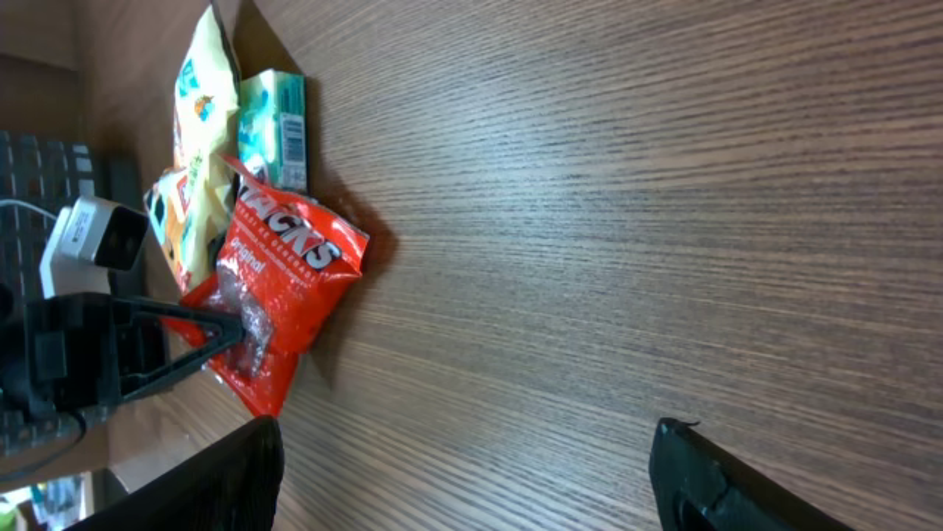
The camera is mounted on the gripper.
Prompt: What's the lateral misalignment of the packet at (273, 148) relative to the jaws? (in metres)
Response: 0.122 metres to the left

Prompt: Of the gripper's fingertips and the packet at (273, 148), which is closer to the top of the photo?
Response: the packet at (273, 148)

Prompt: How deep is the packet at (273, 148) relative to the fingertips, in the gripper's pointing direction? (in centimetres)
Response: 22.7 centimetres

